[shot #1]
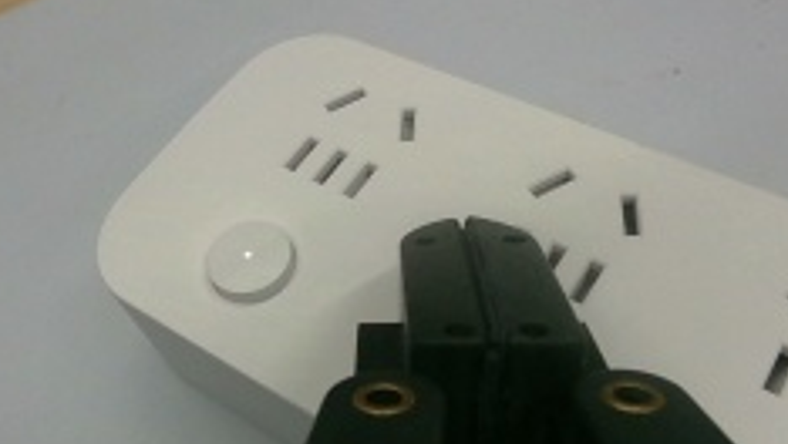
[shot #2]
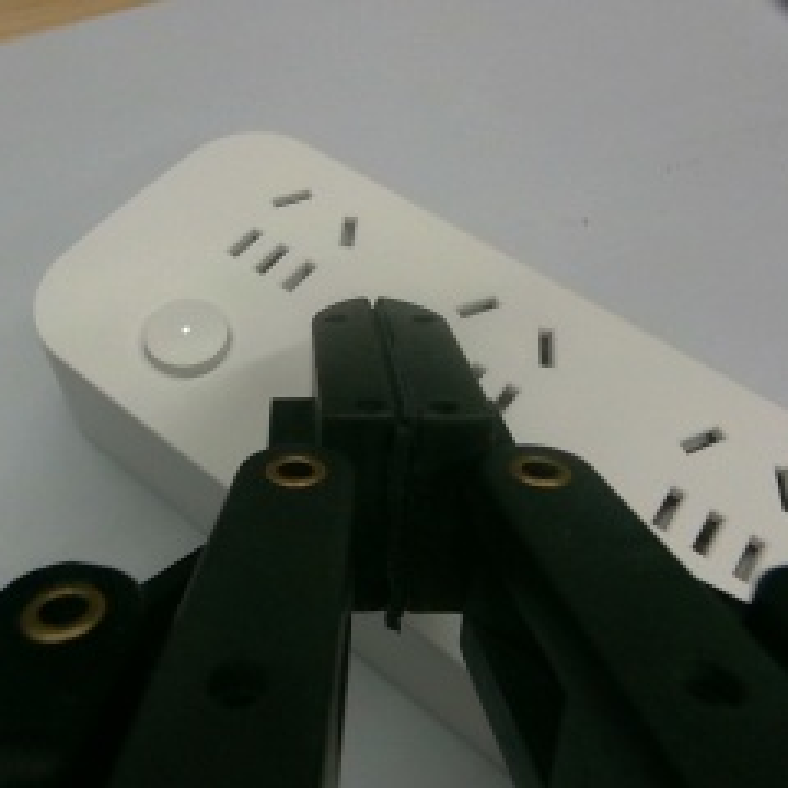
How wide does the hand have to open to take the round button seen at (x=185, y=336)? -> 1.5 centimetres
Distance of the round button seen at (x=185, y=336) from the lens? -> 12.6 centimetres
